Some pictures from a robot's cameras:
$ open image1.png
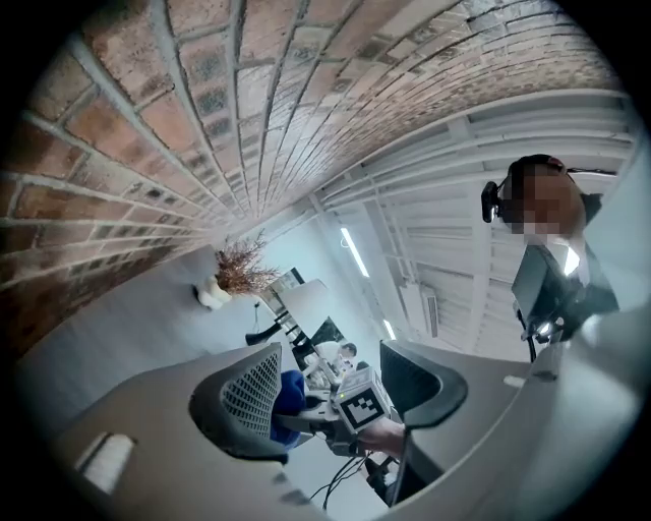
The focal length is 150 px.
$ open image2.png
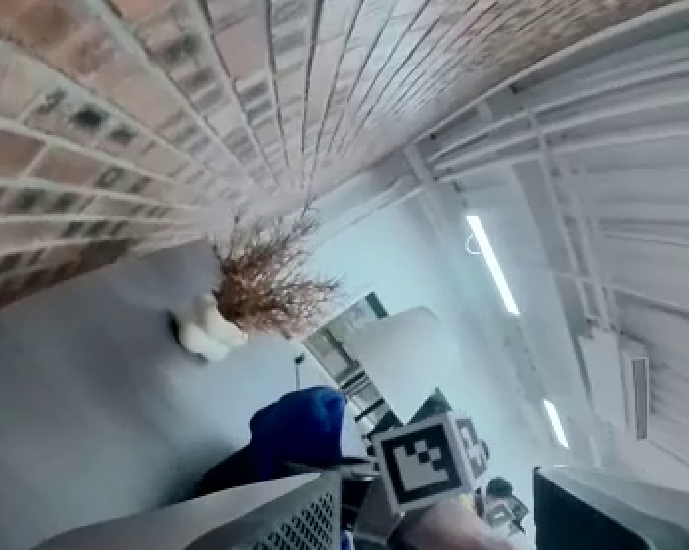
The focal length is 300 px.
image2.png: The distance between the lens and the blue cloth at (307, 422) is 0.3 m.
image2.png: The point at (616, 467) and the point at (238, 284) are 5.2 m apart.
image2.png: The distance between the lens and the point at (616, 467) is 2.5 m.
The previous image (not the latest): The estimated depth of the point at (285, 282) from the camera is 3.7 m.
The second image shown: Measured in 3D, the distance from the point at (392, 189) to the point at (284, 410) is 3.5 m.
